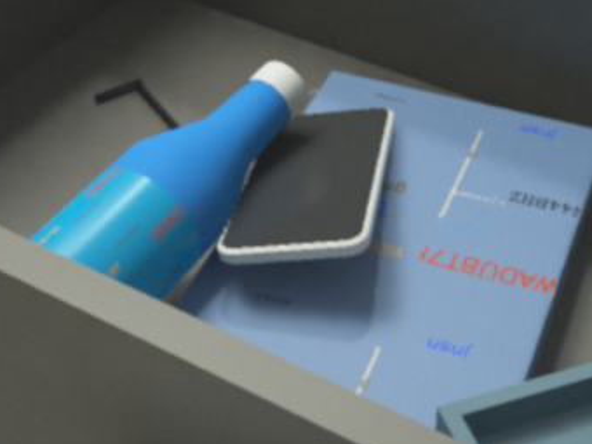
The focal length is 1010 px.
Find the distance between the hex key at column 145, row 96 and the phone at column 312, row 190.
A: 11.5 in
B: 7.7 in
B: 7.7 in

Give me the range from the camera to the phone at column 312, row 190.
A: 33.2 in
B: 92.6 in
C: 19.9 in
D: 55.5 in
C: 19.9 in

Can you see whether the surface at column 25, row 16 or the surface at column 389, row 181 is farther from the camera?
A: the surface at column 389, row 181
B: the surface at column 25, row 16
B: the surface at column 25, row 16

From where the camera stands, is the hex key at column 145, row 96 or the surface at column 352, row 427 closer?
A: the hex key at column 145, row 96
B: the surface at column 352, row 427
B: the surface at column 352, row 427

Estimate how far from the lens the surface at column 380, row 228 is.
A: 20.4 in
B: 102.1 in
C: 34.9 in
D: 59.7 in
A: 20.4 in

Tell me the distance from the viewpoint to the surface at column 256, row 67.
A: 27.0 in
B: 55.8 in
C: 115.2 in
A: 27.0 in

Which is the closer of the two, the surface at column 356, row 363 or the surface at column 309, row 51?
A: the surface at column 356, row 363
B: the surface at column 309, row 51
A: the surface at column 356, row 363

